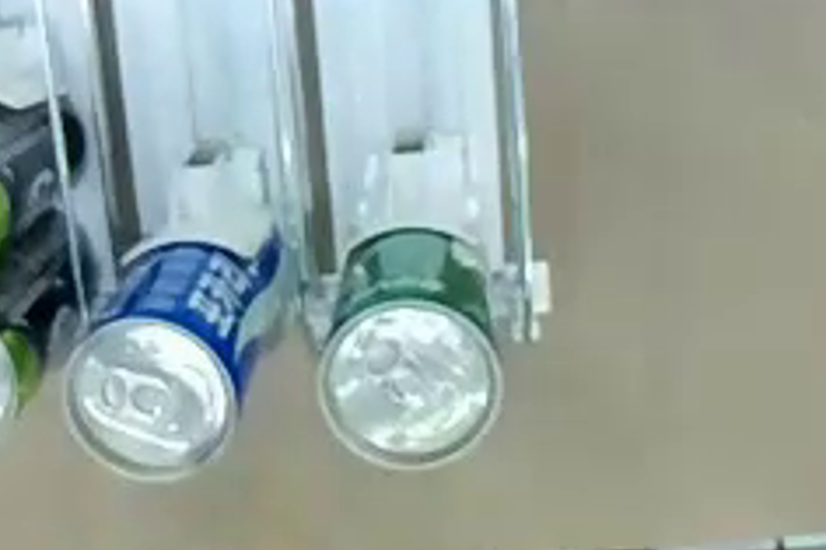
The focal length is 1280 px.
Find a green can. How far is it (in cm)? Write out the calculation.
Pixel: (407, 369)
Opposite edges: (327, 346), (495, 346)
Apparent size = 495 - 327 = 168 px
Physical size ≈ 4.7 cm
Depth = focal length · physical size / apparent size = 1280 · 4.7 / 168 = 35.8 cm
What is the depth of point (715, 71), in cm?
47.0
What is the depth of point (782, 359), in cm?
50.5
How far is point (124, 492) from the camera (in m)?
0.53
